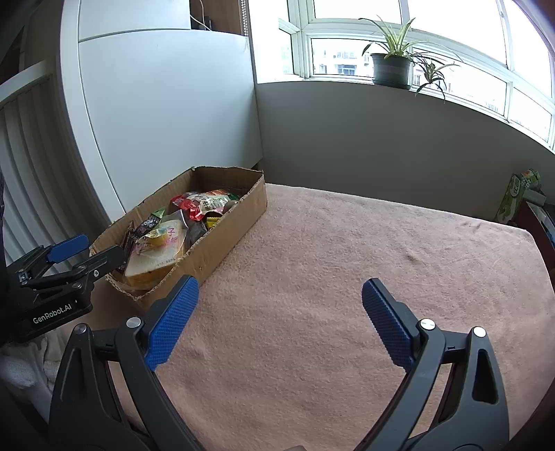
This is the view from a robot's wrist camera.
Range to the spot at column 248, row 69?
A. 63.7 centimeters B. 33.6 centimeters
A.
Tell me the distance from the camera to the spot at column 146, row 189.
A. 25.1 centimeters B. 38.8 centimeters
B.
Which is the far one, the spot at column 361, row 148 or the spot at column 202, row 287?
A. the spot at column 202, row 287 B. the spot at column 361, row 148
B.
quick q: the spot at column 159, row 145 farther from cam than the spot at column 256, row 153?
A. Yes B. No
B.
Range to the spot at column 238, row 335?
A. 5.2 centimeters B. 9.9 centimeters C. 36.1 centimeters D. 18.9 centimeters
D.
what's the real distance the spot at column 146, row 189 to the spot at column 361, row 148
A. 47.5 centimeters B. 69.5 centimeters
B.
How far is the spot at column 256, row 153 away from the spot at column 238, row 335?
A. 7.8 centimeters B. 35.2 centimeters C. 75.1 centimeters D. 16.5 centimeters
C.
